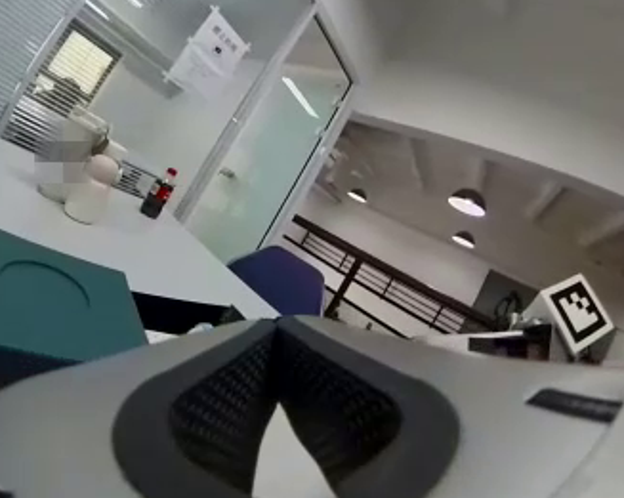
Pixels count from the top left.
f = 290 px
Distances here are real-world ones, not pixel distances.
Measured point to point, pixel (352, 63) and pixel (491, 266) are 485 cm apart.
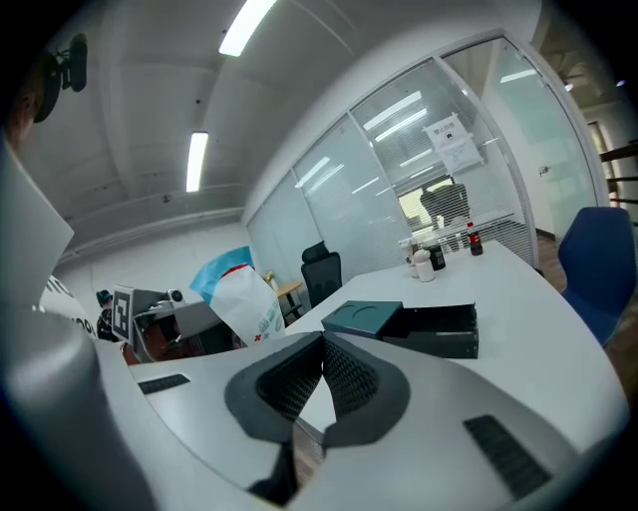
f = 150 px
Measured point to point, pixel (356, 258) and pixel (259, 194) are 228 cm apart.
